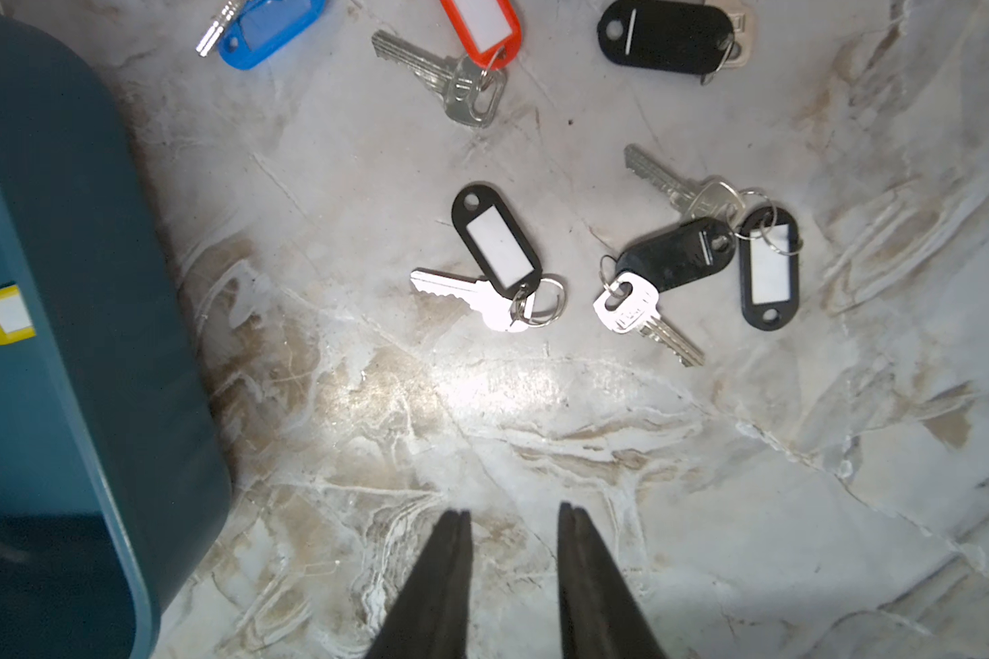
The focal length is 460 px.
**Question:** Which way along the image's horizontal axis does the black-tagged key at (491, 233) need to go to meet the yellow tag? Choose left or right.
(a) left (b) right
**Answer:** (a) left

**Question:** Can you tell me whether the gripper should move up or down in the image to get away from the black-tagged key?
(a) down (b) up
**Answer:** (a) down

